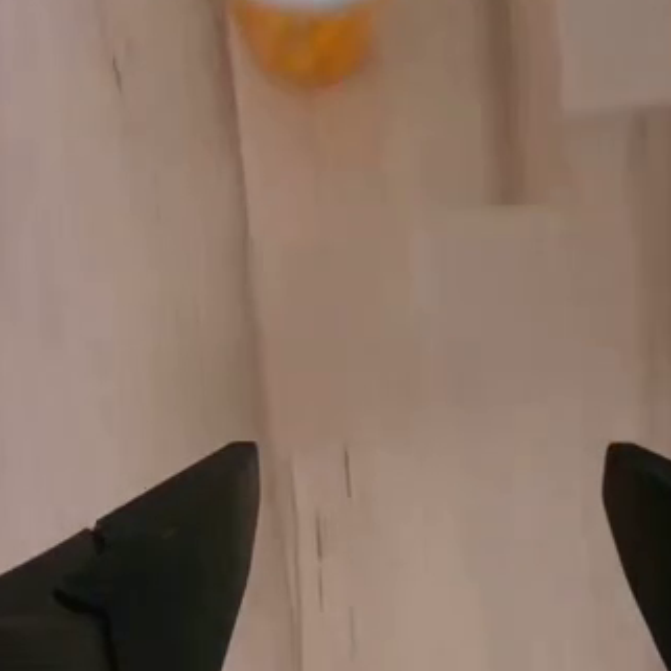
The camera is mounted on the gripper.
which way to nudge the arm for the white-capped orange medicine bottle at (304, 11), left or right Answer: left
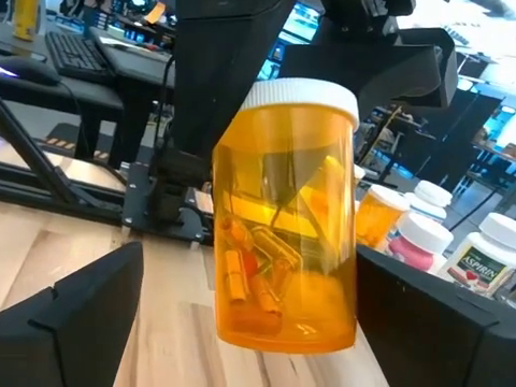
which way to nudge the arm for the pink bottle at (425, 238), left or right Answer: right
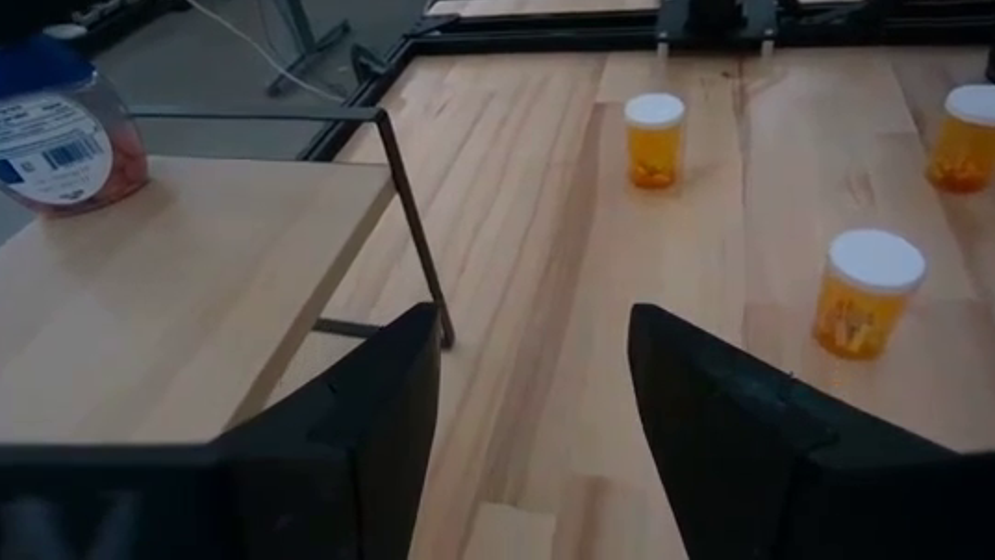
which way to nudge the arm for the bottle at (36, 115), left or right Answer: left
